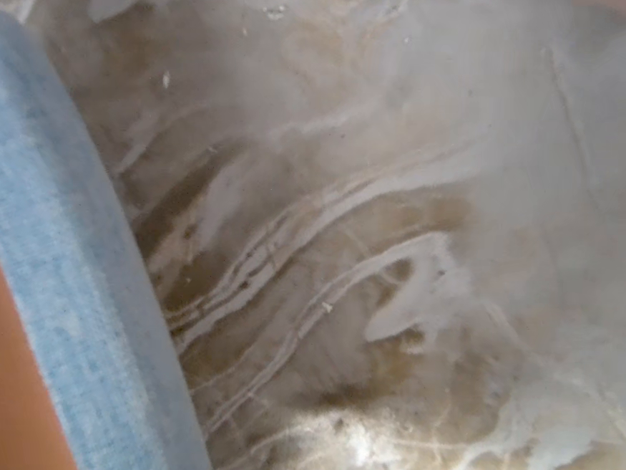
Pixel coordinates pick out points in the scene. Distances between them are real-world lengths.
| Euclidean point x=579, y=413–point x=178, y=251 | 4 in |
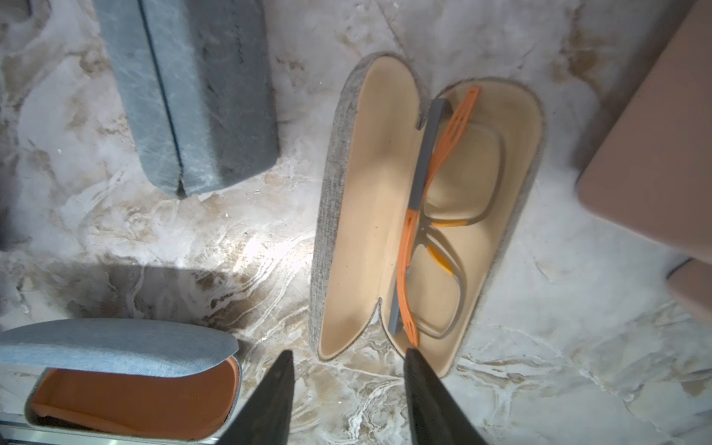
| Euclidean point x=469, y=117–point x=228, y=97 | 4 in |
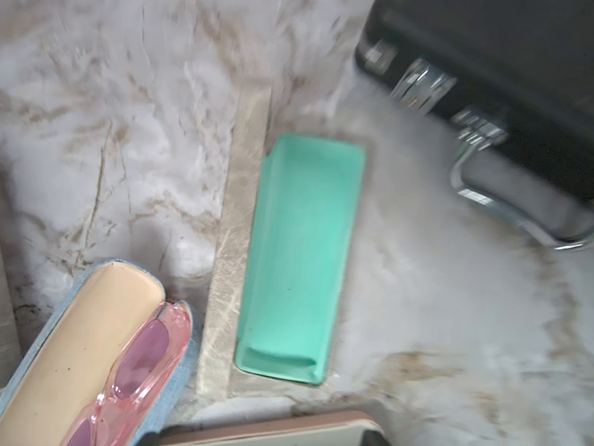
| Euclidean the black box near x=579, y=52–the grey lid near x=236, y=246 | 9 in |
